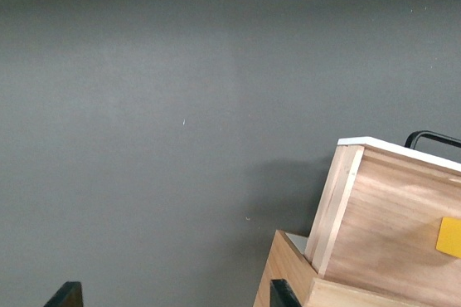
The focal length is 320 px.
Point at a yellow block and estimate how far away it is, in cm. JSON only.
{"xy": [448, 241], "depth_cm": 43.6}
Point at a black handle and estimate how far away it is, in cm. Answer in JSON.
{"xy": [438, 137], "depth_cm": 41.2}
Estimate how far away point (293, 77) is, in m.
0.544
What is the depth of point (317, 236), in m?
0.444
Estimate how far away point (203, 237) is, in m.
0.591
